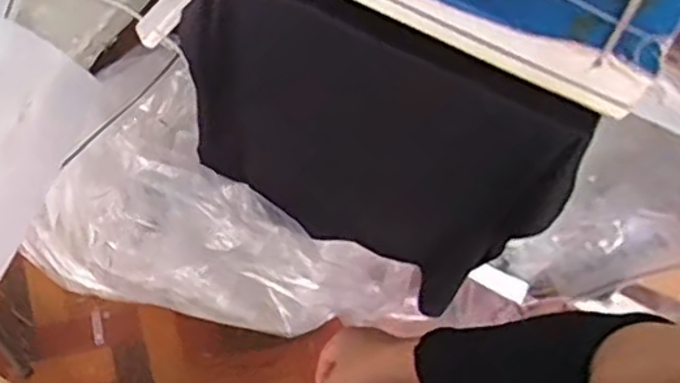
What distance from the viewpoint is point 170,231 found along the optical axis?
4.007ft

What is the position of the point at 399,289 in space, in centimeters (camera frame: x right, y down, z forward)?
(8.3, 15.3, 119.6)

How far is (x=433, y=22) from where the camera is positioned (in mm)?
742

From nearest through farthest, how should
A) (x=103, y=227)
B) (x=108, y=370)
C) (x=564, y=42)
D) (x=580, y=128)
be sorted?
(x=564, y=42) → (x=580, y=128) → (x=103, y=227) → (x=108, y=370)

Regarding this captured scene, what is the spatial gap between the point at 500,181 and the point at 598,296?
0.543 m

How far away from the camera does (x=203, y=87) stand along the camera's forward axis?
3.317 feet

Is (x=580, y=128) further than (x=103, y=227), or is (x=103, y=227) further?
(x=103, y=227)

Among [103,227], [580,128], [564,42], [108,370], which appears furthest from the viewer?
[108,370]

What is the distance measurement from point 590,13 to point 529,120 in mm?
116

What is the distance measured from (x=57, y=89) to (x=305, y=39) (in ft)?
1.010

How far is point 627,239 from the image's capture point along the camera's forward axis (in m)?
1.386

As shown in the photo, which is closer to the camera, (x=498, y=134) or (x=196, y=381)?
(x=498, y=134)

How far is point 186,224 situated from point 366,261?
296mm

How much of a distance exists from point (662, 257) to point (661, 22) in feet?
2.460

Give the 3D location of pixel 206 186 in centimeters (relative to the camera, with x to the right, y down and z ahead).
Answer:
(-21.2, -0.7, 117.2)

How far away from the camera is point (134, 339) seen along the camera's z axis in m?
1.546

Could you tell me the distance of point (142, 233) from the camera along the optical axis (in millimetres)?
1206

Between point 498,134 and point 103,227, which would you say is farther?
point 103,227

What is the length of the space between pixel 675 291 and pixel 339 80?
30.88 inches

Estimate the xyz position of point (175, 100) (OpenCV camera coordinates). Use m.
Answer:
(-0.285, -0.155, 1.279)

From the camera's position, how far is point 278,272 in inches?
43.26

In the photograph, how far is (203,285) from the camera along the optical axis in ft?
3.865

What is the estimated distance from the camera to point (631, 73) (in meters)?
0.695
